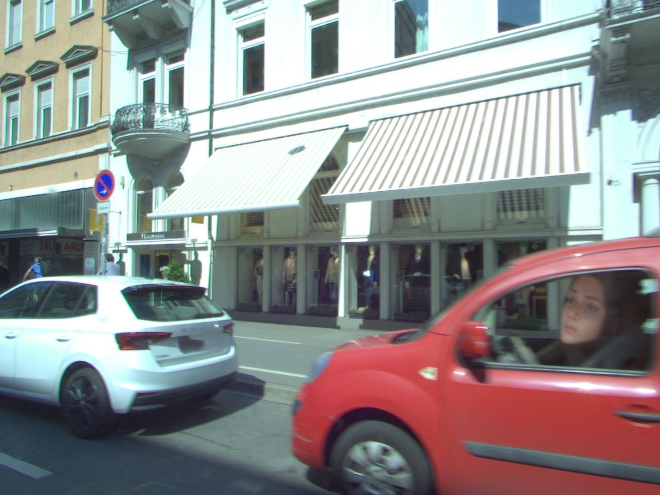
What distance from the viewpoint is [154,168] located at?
14.5m

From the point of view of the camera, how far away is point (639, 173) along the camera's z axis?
8.18 metres

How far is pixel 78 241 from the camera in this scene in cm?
1717

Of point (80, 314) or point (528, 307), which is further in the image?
point (80, 314)

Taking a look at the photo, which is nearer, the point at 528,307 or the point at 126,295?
the point at 528,307

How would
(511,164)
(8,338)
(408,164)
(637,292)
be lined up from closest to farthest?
(637,292) < (8,338) < (511,164) < (408,164)

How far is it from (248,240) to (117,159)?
6.72 meters

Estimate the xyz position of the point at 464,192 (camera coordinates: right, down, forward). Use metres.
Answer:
(2.24, -0.88, 7.32)

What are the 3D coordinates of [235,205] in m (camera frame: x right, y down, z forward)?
(-2.10, -0.89, 9.61)

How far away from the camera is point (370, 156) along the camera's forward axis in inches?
367

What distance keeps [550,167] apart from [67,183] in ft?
54.5

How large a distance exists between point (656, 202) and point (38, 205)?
20.1 meters

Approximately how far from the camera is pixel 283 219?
39.5 feet

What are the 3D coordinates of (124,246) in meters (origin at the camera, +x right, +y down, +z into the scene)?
(-7.18, -0.04, 14.94)

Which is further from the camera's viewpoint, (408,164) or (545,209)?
(545,209)

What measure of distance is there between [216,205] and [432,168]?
16.1 ft

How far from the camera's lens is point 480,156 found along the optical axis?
25.9 ft

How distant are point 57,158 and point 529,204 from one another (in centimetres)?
1727

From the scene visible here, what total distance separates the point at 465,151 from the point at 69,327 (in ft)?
22.8

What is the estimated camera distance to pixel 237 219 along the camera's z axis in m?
12.9

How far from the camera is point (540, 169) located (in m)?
6.95

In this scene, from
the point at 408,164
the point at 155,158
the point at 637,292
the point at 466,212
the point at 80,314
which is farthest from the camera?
the point at 155,158

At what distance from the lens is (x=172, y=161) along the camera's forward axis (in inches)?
552
